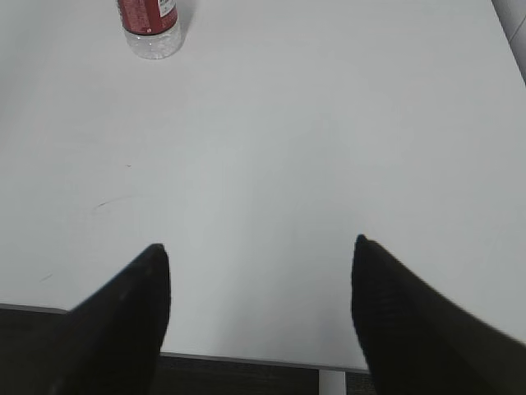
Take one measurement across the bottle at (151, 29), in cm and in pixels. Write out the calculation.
True span ≈ 6.0 cm
Endpoints: (124, 29), (180, 29)
Apparent span = 180 - 124 = 56 px
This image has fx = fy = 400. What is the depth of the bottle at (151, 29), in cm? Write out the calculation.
Depth = focal length × true span / apparent span = 400 × 6.0 / 56 = 42.9 cm
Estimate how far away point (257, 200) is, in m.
0.36
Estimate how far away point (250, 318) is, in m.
0.30
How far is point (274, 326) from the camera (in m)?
0.30
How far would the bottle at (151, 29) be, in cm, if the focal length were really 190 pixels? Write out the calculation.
Depth = focal length × true span / apparent span = 190 × 6.0 / 56 = 20.4 cm
